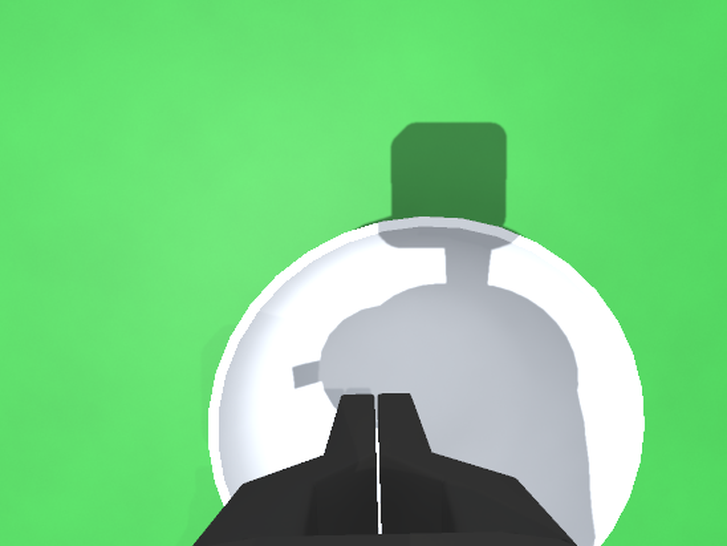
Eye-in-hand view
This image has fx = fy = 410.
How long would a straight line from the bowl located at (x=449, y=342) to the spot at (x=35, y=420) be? It comes to 0.174 m.
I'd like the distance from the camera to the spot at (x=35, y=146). Close to 0.157 m.
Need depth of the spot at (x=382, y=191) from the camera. Roughly 0.161 m.
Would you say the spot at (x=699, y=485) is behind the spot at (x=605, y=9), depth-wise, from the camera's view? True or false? true
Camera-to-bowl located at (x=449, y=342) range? Looks like 0.165 m.
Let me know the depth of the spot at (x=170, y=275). It's 0.165 m away.
